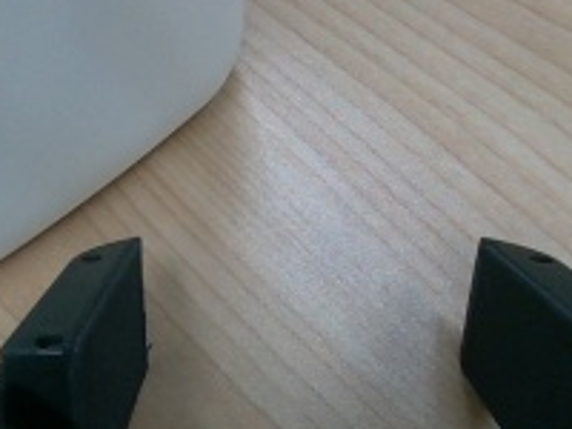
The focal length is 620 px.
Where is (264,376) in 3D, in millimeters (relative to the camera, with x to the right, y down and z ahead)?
(-4, 28, 107)

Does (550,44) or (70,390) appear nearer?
(70,390)

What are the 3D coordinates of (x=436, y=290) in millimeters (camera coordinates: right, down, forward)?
(28, 14, 117)

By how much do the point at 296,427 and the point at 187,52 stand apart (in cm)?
6.4

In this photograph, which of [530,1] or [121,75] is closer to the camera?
[121,75]

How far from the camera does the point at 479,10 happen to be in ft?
0.51

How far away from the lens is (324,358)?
109 mm

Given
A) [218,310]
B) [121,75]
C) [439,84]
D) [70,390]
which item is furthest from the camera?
[439,84]

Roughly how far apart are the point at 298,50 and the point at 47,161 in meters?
0.07

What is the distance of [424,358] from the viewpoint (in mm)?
110

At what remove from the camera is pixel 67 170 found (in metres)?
0.10

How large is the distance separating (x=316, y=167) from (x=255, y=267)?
2.6 centimetres

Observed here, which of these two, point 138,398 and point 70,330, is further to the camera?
point 138,398

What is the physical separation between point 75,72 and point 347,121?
6.7 centimetres

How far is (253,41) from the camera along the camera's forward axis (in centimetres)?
14.9

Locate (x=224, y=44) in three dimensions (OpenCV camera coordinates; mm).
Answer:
(-11, -29, 108)

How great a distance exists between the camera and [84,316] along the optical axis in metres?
0.07

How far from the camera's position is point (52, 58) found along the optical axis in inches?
3.14

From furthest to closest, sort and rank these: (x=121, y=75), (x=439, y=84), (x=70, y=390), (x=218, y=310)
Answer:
(x=439, y=84), (x=218, y=310), (x=121, y=75), (x=70, y=390)

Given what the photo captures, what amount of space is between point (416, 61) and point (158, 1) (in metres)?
0.07

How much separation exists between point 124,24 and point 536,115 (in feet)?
0.30

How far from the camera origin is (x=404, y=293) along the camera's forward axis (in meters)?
0.12

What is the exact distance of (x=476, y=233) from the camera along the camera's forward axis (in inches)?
4.86
